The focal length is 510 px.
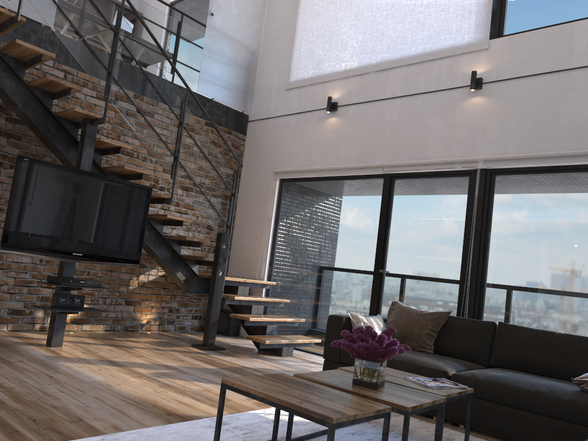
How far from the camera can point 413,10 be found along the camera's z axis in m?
5.47

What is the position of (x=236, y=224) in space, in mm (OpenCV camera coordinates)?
(-767, -47, 6832)

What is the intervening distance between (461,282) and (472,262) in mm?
215

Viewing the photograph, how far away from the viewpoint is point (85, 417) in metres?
2.62

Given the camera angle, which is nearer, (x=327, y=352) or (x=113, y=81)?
(x=327, y=352)

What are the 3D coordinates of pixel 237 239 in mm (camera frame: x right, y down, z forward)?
(-754, 144, 6785)

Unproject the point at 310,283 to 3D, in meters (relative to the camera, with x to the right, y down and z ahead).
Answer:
(0.20, 0.65, 5.93)

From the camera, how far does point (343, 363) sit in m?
3.97

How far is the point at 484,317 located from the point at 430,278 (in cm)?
63

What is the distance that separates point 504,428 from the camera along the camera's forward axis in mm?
3102

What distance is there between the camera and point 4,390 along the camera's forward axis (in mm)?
2927

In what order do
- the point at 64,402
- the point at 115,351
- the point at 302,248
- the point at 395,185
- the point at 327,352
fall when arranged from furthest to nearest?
1. the point at 302,248
2. the point at 395,185
3. the point at 115,351
4. the point at 327,352
5. the point at 64,402

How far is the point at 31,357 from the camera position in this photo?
3.84 metres

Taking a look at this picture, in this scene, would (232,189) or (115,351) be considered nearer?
(115,351)

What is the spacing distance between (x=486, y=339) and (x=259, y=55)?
16.0 feet

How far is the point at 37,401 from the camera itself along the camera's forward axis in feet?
9.16

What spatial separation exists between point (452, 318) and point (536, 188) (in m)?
1.38

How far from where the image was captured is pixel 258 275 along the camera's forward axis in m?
6.42

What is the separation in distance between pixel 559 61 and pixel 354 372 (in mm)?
3491

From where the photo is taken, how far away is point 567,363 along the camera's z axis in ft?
11.6

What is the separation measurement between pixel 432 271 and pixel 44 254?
3.48 metres

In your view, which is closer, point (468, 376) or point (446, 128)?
point (468, 376)

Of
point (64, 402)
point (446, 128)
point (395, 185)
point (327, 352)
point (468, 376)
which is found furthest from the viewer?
point (395, 185)
